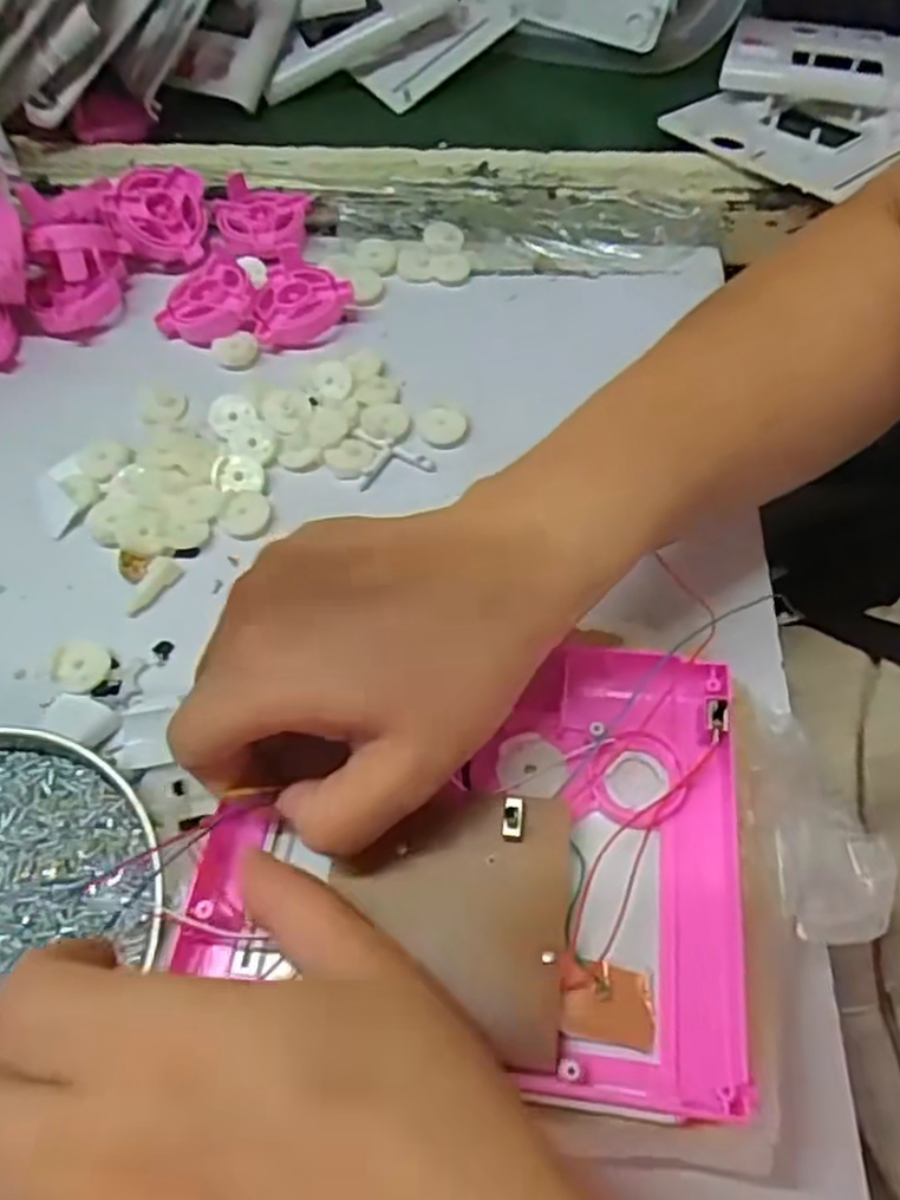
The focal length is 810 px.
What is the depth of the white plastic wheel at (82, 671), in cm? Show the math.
Edge pixels: (52, 667), (112, 667)
Actual size ≈ 2.4 cm
Size in pixels = 112 − 52 = 60 px
Depth = focal length × actual size / size in pixels = 810 × 2.4 / 60 = 32.4 cm
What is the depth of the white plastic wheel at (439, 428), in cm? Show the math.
Edge pixels: (416, 428), (469, 428)
Actual size ≈ 2.6 cm
Size in pixels = 469 − 416 = 53 px
Depth = focal length × actual size / size in pixels = 810 × 2.6 / 53 = 39.7 cm
